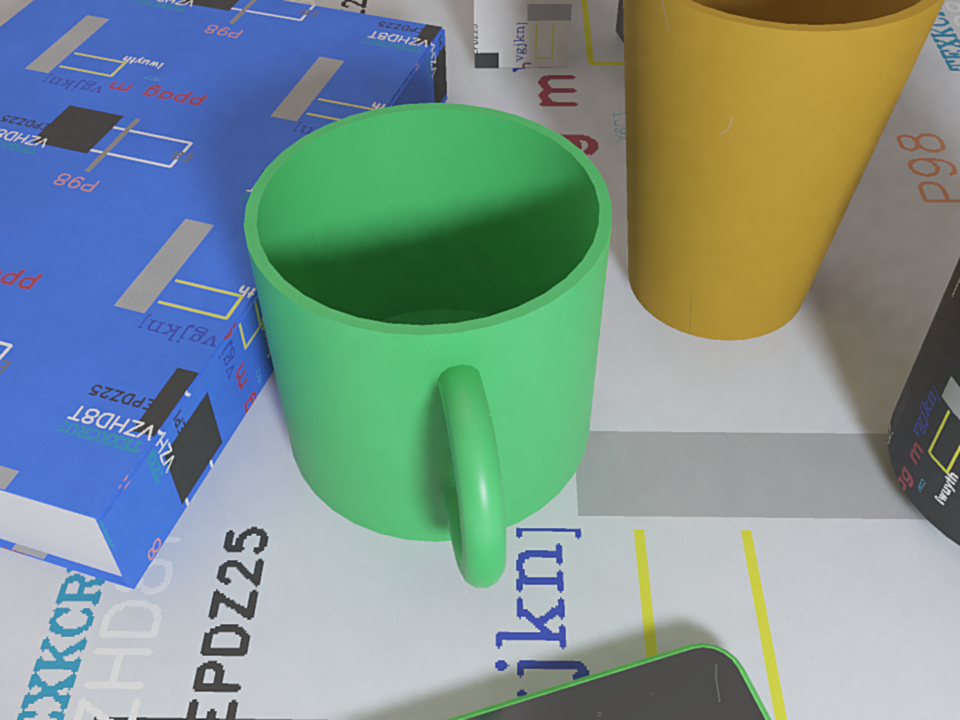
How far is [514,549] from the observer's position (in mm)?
282

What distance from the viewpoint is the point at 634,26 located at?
10.83 inches

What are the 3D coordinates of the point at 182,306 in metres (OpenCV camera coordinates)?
(-0.085, -0.015, 0.301)

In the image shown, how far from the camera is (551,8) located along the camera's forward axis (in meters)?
0.426

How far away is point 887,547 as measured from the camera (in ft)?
0.924

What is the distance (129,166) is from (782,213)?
8.19 inches

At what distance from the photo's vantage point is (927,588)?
10.75 inches

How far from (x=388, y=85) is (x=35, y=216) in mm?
129

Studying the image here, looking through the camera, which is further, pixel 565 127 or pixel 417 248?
pixel 565 127

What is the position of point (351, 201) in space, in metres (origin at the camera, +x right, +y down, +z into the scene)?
(-0.036, -0.045, 0.298)

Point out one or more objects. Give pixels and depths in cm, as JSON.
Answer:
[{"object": "mug", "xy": [434, 257], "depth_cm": 32.4}]

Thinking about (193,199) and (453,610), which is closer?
(453,610)

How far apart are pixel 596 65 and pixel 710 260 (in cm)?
17.0

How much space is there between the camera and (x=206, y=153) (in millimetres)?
352

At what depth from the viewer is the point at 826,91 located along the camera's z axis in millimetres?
257

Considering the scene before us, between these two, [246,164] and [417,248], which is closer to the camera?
[417,248]

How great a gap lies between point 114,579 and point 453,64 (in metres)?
0.266

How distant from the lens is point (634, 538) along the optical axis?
284 millimetres
